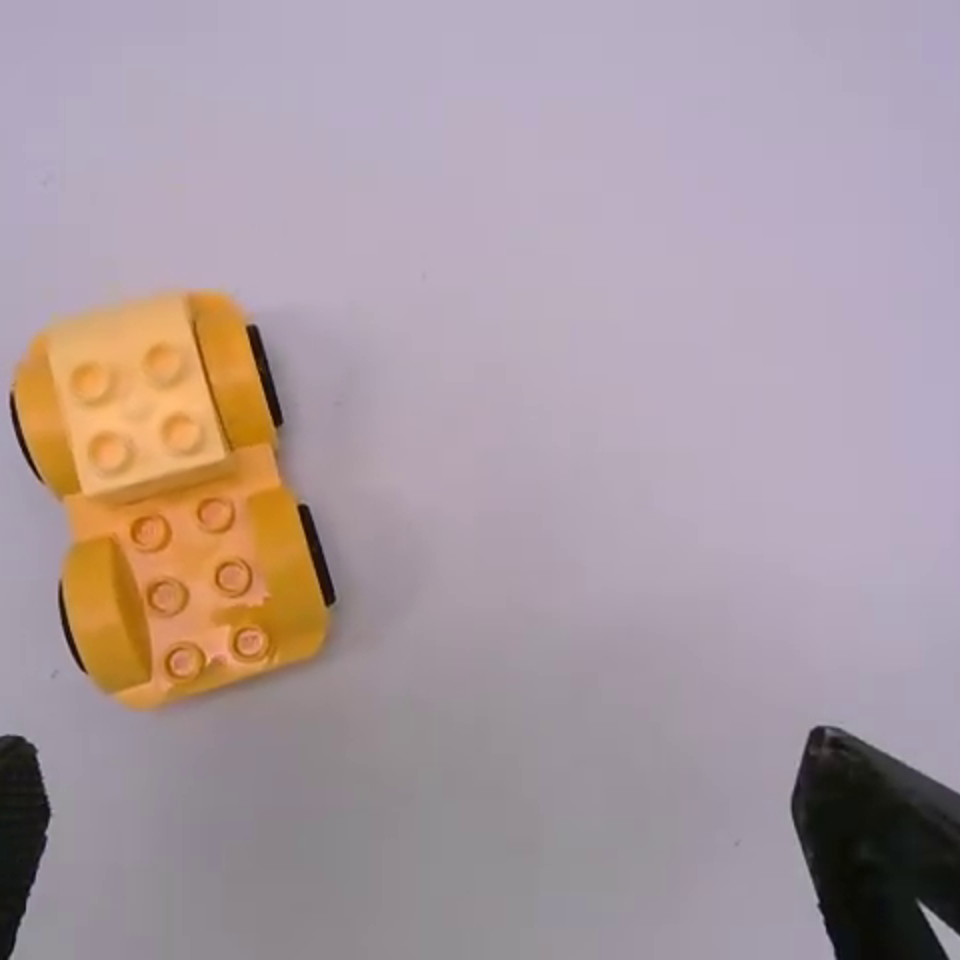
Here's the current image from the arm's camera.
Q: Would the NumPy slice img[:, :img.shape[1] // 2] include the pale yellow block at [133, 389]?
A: Yes
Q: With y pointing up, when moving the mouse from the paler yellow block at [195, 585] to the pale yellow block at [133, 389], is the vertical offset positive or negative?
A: Positive
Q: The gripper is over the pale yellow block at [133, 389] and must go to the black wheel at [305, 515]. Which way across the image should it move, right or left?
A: Right
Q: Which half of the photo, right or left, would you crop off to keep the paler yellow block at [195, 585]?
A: Right
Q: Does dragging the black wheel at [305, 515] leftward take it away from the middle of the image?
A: Yes
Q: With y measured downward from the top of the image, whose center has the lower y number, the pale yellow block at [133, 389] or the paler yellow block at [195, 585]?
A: The pale yellow block
